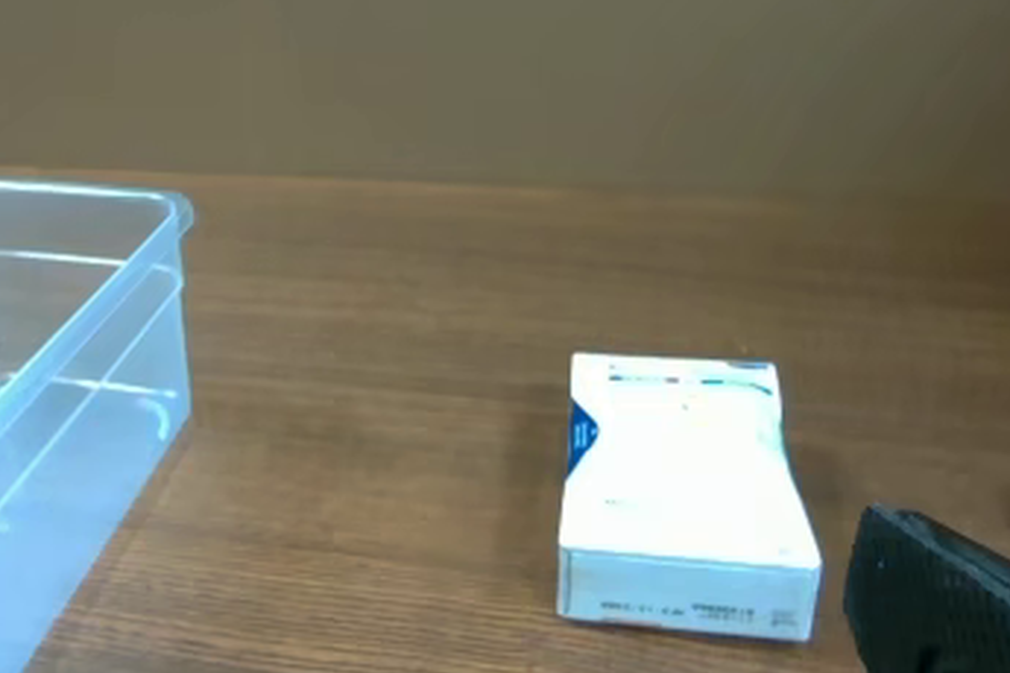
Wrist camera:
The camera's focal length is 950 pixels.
The real width of the white box seen at <683, 528> is roughly 7.5 cm.
The camera sees the white box seen at <683, 528> at a depth of 30.0 cm.
